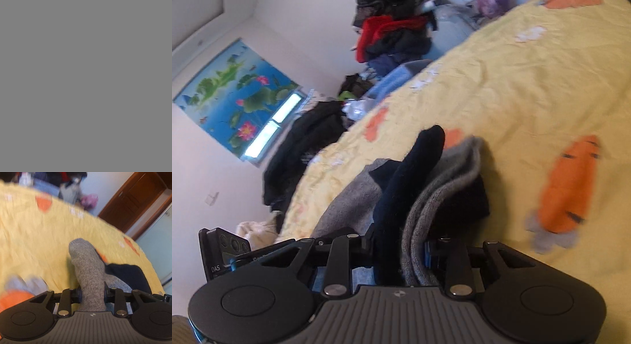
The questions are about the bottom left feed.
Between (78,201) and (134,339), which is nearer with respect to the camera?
(134,339)

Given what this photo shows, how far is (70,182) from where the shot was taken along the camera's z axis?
133.1 centimetres

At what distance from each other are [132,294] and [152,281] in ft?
1.629

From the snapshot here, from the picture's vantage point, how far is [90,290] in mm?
121

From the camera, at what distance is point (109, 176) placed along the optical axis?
60.92 inches

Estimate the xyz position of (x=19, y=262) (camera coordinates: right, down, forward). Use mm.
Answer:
(-123, 8, 151)

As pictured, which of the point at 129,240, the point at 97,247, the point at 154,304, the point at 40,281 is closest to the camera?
the point at 154,304

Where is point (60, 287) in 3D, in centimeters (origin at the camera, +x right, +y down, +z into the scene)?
(-4.6, 5.3, 16.9)

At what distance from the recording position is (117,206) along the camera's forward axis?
6.529 feet

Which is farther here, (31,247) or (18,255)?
(31,247)

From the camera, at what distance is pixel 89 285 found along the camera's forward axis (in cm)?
12.6

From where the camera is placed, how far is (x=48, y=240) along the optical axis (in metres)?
0.233

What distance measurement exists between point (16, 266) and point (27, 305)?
11.5 centimetres

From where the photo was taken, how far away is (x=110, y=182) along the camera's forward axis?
1.641 m

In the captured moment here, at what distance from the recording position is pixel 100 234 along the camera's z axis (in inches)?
16.96

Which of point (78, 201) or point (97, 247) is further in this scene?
point (78, 201)

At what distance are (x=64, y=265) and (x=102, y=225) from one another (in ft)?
1.360

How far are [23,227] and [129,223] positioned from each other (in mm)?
2588

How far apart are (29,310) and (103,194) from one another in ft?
7.696

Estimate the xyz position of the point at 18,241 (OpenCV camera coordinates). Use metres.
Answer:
(-0.149, -0.036, 0.176)

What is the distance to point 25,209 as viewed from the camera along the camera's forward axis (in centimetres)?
25.3

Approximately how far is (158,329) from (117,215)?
247.8 centimetres

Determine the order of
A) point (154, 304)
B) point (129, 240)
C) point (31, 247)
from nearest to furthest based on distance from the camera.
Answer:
point (154, 304)
point (31, 247)
point (129, 240)
